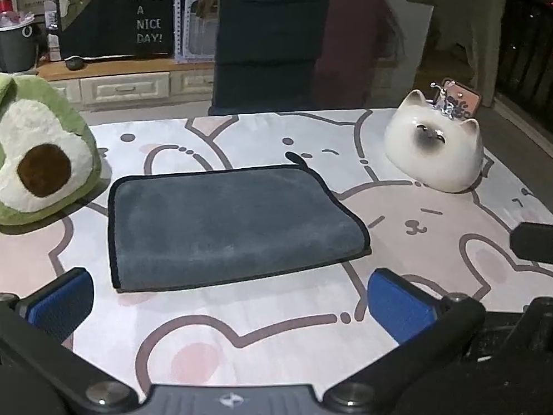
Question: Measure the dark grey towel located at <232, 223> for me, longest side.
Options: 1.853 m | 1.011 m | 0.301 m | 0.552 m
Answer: 0.301 m

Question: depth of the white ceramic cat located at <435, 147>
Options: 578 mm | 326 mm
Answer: 578 mm

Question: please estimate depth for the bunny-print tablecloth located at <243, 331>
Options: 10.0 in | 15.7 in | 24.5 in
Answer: 15.7 in

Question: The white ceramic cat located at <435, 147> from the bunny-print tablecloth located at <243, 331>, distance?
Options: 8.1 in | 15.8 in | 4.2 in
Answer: 15.8 in

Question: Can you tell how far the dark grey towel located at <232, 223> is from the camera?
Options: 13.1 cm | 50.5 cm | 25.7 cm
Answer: 50.5 cm

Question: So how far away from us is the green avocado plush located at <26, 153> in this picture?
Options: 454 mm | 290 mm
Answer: 454 mm

